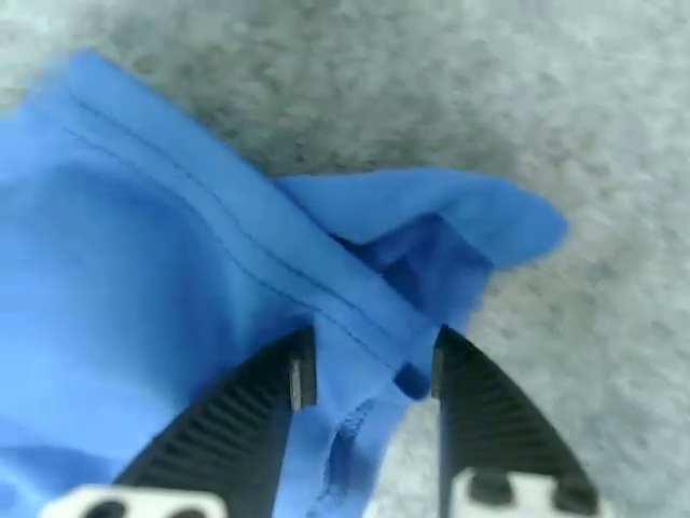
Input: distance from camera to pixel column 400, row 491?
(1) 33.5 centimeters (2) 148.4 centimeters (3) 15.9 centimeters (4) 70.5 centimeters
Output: 3
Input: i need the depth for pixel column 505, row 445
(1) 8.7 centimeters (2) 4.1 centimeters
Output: 1
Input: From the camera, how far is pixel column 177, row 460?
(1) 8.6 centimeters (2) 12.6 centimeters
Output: 1
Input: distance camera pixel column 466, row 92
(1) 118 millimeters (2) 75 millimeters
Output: 1
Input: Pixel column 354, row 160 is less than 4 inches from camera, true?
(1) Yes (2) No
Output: 2
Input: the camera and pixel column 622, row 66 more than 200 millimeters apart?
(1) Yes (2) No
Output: 2
